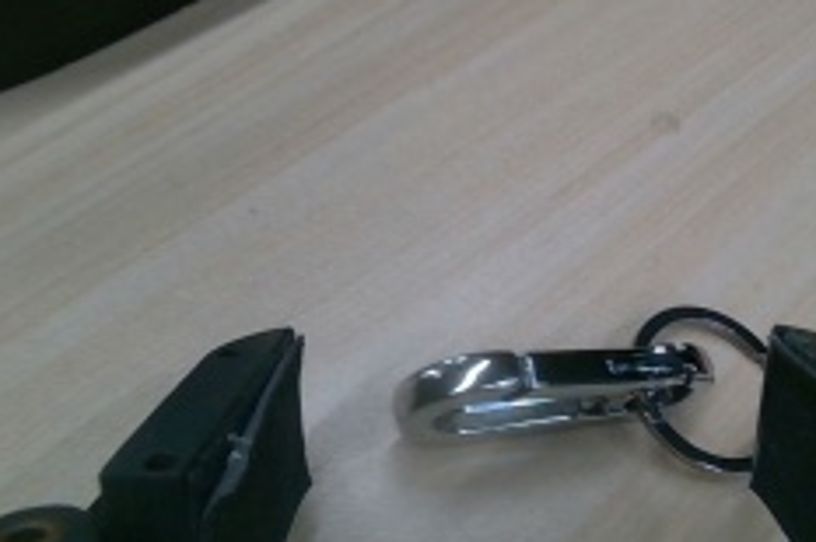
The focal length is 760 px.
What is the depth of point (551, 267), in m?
0.138
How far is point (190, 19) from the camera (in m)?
0.155
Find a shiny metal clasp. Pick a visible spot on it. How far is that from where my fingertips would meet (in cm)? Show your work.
Where the fingertips would meet: at (523, 383), depth ≈ 11.4 cm
Shiny metal clasp: at (481, 393), depth ≈ 10.1 cm
Ahead = object depth - fingertip depth = 10.1 - 11.4 = -1.3 cm
Right of the fingertips ≈ -0.7 cm
Down from the fingertips ≈ 0.1 cm
Straight-line distance = √(ahead² + right² + down²) = √((-1.3)² + (-0.7)² + 0.1²) = 1.5 cm
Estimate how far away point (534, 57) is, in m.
0.163
